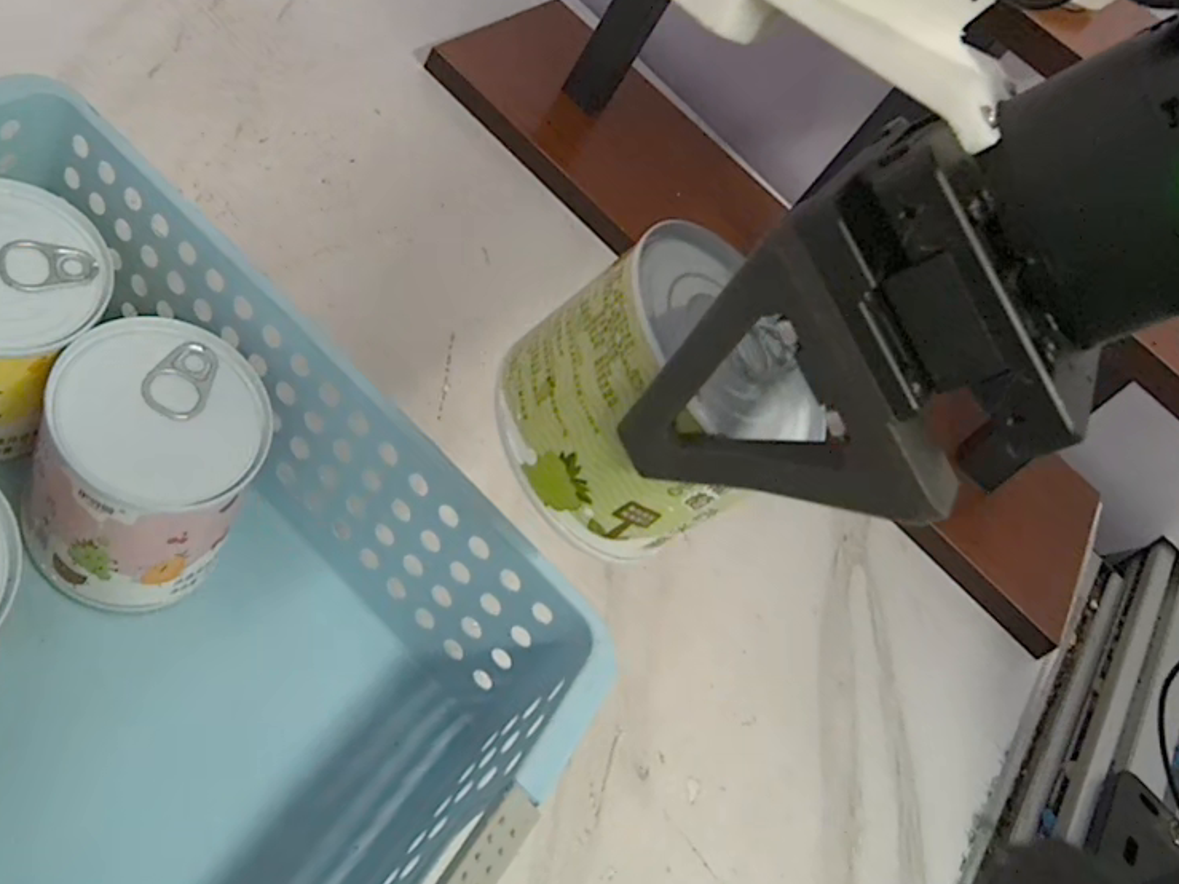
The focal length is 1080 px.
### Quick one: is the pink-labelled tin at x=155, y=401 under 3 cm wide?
No.

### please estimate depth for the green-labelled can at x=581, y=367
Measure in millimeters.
Estimated at 299 mm.

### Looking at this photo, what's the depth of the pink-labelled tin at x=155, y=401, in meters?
I'd say 0.366 m.

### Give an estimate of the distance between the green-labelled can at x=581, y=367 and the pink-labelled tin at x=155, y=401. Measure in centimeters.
That's roughly 15.5 cm.

